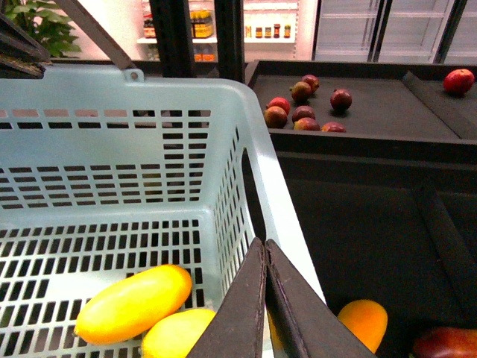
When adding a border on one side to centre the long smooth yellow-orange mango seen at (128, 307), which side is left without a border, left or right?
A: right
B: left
A
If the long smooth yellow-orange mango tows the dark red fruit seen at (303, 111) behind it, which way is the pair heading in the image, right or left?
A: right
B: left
B
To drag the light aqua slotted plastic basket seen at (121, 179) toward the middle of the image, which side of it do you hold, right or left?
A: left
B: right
B
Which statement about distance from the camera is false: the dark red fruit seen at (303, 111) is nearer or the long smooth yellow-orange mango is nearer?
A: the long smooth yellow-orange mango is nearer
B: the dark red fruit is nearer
B
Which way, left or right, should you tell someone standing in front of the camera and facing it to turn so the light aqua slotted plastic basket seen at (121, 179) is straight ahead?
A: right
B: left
A
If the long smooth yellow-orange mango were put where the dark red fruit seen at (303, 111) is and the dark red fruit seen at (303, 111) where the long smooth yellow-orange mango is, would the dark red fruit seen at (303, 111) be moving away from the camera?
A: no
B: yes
A
